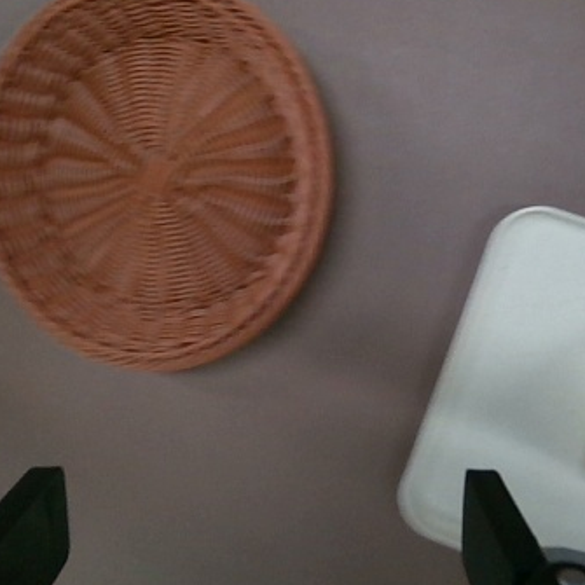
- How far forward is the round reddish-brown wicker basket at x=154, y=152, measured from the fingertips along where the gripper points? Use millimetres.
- 390mm.
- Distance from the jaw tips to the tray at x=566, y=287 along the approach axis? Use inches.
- 12.7in.
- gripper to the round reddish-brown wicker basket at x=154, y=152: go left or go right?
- Left.
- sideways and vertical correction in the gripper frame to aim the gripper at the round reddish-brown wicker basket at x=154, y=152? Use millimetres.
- 117mm left; 76mm up.
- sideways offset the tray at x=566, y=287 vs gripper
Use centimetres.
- 19.1cm right.
